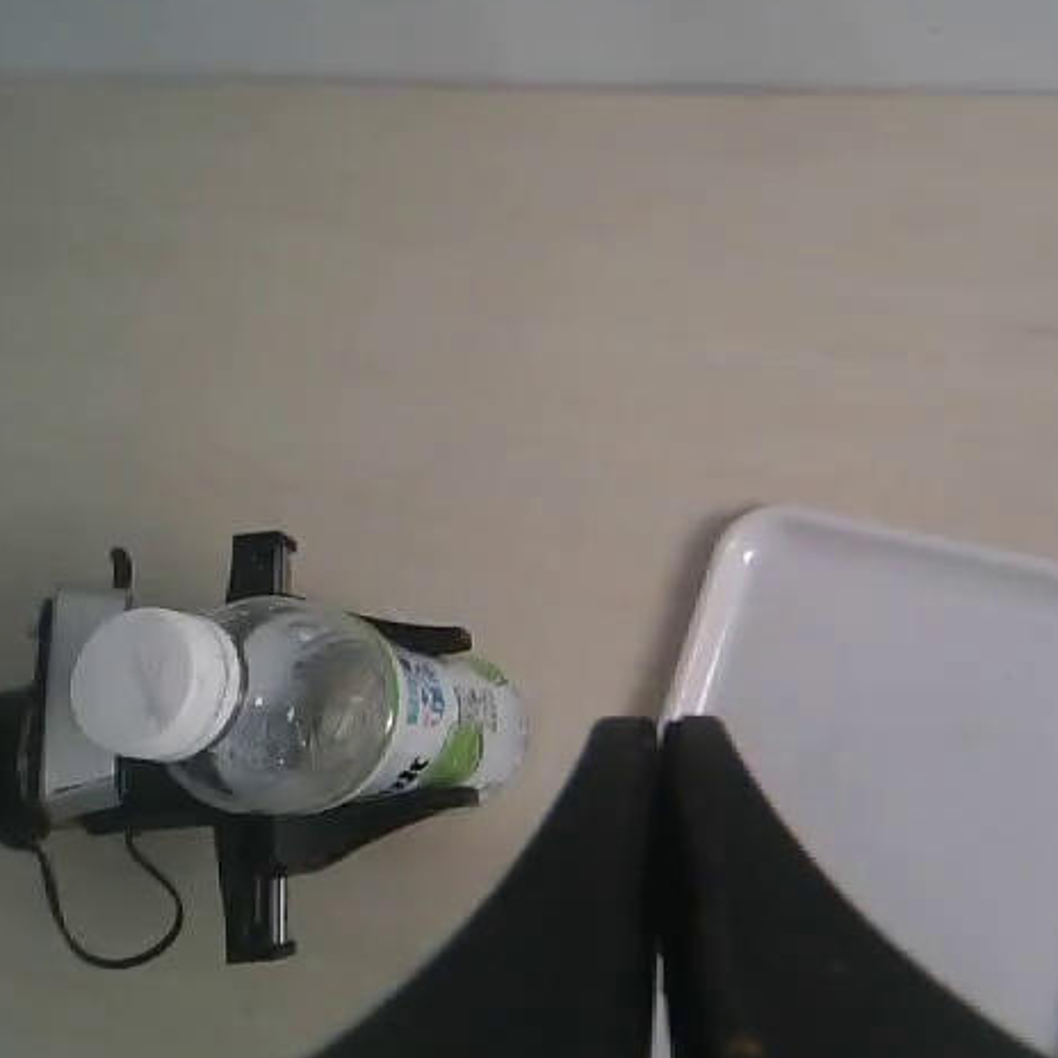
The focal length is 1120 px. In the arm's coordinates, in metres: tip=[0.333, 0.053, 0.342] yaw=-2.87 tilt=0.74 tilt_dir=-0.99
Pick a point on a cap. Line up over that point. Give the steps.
Cap: at (158, 676)
Going straight down, the gripper lands at: (877, 868)
Gap right in the picture: about -0.164 m
Gap up in the picture: about 0.041 m
Picture right, in the arm's axes = (cos(yaw), sin(yaw)) = (cos(-2.87), sin(-2.87)) = (-0.963, -0.268)
Picture up, in the arm's axes = (-sin(yaw), cos(yaw)) = (0.268, -0.963)
Move = gap right * picture right + gap up * picture up = -0.164 * (-0.963, -0.268) + 0.041 * (0.268, -0.963) = (0.169, 0.004) m
Goal = tip + move = (0.333, 0.053) + (0.169, 0.004) = (0.502, 0.057) m
Length of the move = sqrt(0.169^2 + 0.004^2) = 0.169 m
Lined up before moving (within 0.02 m)? 0.169 >= 0.02, so no
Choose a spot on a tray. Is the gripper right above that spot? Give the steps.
Tray: at (949, 714)
Going straight down, the gripper lands at: (877, 868)
Gap right in the picture: about 0.032 m
Gap up in the picture: about 0.061 m
Picture right, in the arm's axes = (cos(yaw), sin(yaw)) = (cos(-2.87), sin(-2.87)) = (-0.963, -0.268)
Picture up, in the arm's axes = (-sin(yaw), cos(yaw)) = (0.268, -0.963)
Move = gap right * picture right + gap up * picture up = 0.032 * (-0.963, -0.268) + 0.061 * (0.268, -0.963) = (-0.014, -0.067) m
Goal = tip + move = (0.333, 0.053) + (-0.014, -0.067) = (0.319, -0.014) m
Length of the move = sqrt((-0.014)^2 + (-0.067)^2) = 0.068 m
Lined up (within 0.02 m)? 0.068 >= 0.02, so no
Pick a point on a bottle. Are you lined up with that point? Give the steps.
Bottle: at (274, 703)
Going straight down, the gripper lands at: (877, 868)
Gap right in the picture: about -0.153 m
Gap up in the picture: about 0.039 m
Picture right, in the arm's axes = (cos(yaw), sin(yaw)) = (cos(-2.87), sin(-2.87)) = (-0.963, -0.268)
Picture up, in the arm's axes = (-sin(yaw), cos(yaw)) = (0.268, -0.963)
Move = gap right * picture right + gap up * picture up = -0.153 * (-0.963, -0.268) + 0.039 * (0.268, -0.963) = (0.158, 0.003) m
Goal = tip + move = (0.333, 0.053) + (0.158, 0.003) = (0.491, 0.056) m
Length of the move = sqrt(0.158^2 + 0.003^2) = 0.158 m
Lined up (within 0.02 m)? 0.158 >= 0.02, so no
